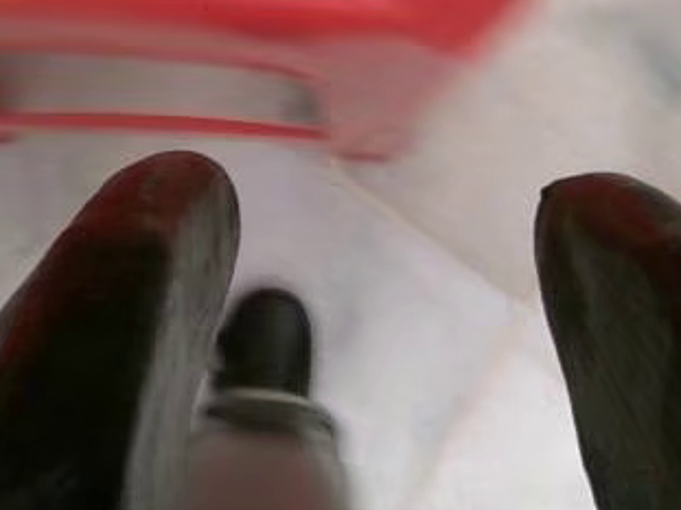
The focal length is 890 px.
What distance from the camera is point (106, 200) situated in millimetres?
85

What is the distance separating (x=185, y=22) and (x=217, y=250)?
0.102m

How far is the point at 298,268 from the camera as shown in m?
0.642

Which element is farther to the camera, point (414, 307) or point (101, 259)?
point (414, 307)

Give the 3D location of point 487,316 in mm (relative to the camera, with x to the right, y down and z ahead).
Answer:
(106, 43, 658)

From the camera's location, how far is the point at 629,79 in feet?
2.108

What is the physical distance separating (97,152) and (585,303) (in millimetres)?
569

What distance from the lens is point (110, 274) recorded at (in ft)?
0.228

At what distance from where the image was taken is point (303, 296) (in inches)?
25.40

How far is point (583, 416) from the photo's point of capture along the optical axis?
3.67 inches

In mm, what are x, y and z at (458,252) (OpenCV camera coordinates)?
(85, -3, 650)

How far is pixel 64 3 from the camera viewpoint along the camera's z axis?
0.183m

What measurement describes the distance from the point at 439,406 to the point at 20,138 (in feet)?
1.171

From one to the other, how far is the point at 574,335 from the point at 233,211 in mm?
46

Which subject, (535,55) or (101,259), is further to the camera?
(535,55)

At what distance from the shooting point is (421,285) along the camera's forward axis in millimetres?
651

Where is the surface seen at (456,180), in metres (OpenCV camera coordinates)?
(0.084, -0.055, 0.642)

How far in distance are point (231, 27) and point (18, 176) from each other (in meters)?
0.472

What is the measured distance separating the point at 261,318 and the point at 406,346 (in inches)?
4.30

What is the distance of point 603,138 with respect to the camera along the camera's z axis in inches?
25.48
